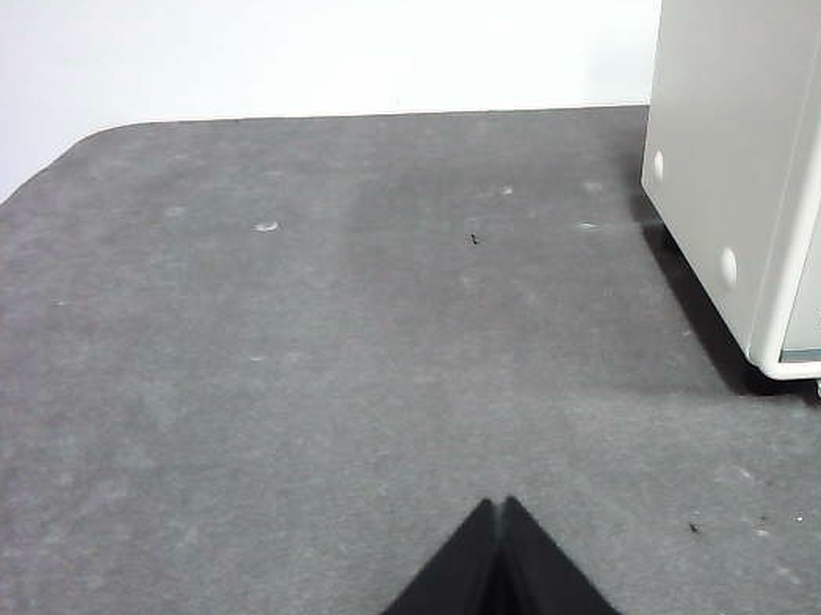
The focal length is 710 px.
Input: please estimate depth for the oven at (802, 157)
Output: 254 millimeters
Input: to reach the oven at (802, 157) do the jaws go right? (Y/N)
Output: Y
Input: I want to point straight at the oven at (802, 157). In my camera view, up or down?
Output: up
